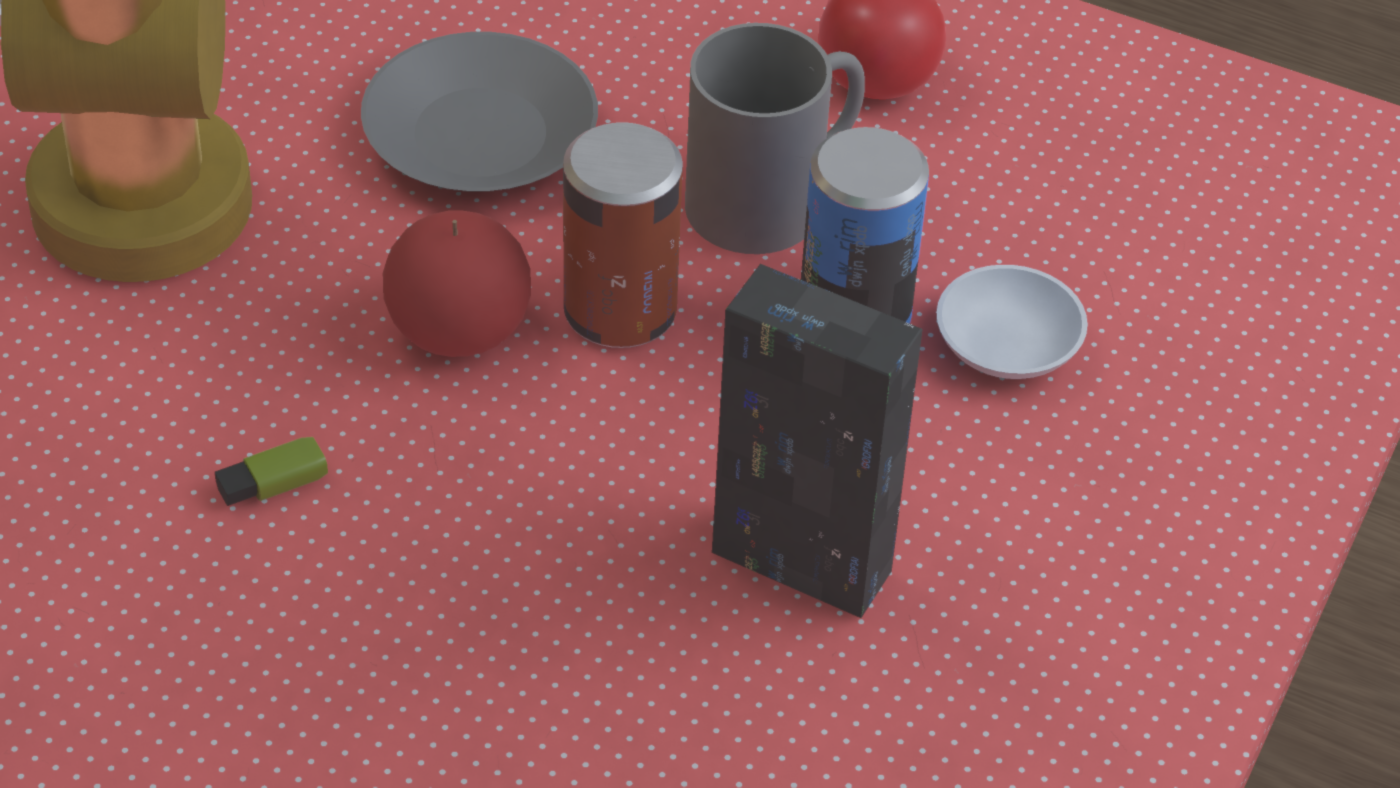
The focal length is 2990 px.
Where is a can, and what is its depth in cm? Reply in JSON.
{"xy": [621, 234], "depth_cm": 164.7}
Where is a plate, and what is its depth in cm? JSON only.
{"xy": [478, 110], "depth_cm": 184.7}
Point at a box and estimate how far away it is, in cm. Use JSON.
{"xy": [812, 438], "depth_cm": 151.1}
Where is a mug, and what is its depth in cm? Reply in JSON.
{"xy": [759, 151], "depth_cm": 171.4}
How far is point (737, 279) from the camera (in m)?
1.760
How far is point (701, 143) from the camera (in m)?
1.732
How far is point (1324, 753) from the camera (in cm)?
242.3
